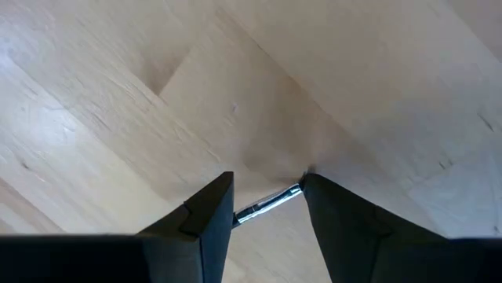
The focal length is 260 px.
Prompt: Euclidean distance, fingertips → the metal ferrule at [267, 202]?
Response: ~0.9 centimetres

